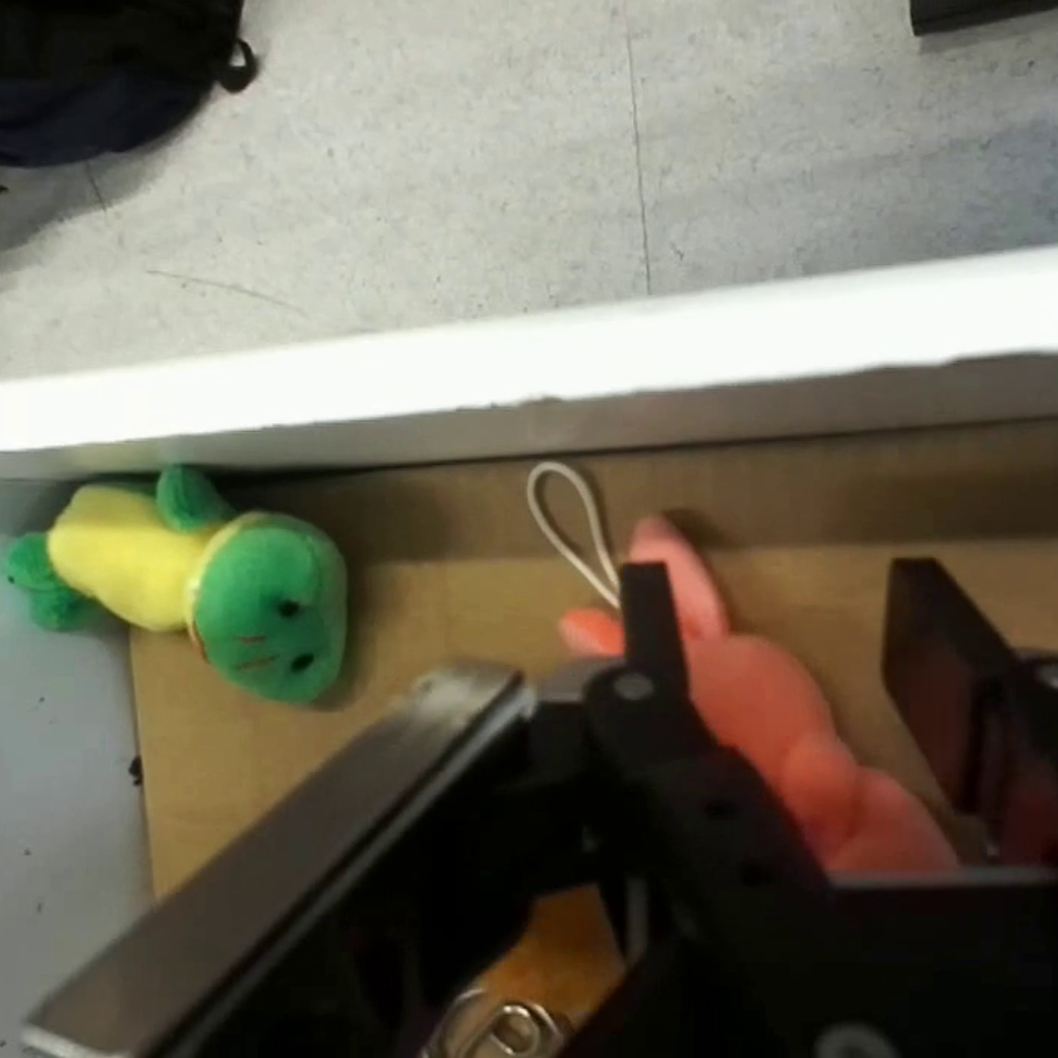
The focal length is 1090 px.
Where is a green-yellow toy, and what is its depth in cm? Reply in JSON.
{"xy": [149, 553], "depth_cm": 22.5}
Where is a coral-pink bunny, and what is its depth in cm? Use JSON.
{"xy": [784, 705], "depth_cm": 18.6}
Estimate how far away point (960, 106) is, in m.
0.652
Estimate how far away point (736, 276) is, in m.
0.707
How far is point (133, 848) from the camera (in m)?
0.271
